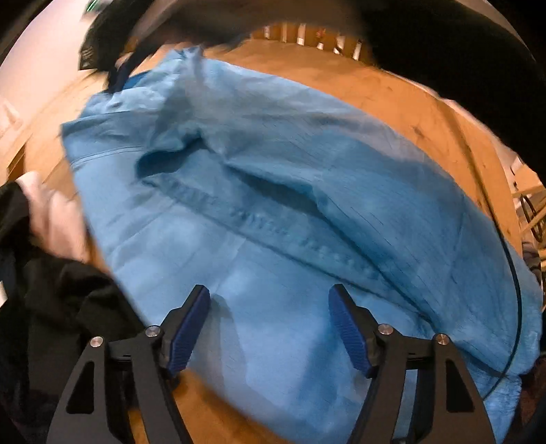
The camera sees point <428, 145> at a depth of 19.6 centimeters.
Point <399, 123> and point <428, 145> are 4.6 centimeters apart.
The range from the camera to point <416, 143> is 19.5 centimeters.
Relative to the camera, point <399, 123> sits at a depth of 21.2 centimeters.
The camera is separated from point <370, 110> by 22.0 centimeters.
